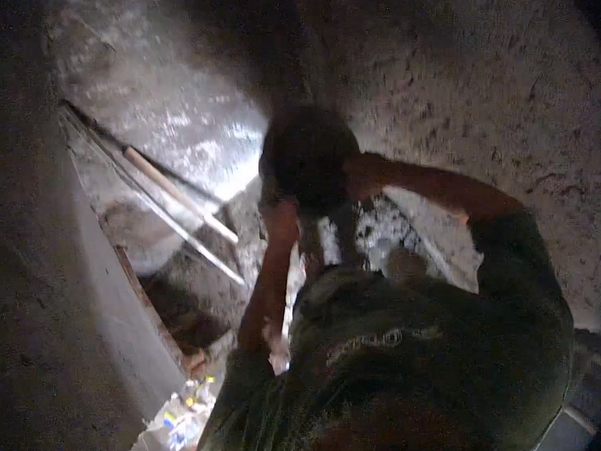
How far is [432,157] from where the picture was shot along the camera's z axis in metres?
0.69

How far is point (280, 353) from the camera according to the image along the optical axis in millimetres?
421

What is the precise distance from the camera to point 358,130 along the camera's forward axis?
1.05 m

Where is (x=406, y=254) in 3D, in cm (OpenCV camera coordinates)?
(66.1, 17.0, 141.4)

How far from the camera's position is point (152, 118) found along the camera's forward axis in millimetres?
701

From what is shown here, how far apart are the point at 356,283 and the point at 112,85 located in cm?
86.2

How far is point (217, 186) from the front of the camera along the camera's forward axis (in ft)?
4.55

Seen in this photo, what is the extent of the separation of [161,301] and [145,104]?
1.59m

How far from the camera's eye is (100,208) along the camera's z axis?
0.81 metres

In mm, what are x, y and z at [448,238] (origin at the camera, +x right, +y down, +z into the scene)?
(720, 55, 1033)

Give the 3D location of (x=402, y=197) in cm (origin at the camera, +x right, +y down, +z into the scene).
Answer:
(55.2, -15.3, 124.9)

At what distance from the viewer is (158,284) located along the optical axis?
1677mm

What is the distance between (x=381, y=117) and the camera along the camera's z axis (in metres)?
0.78

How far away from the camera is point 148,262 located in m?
1.42
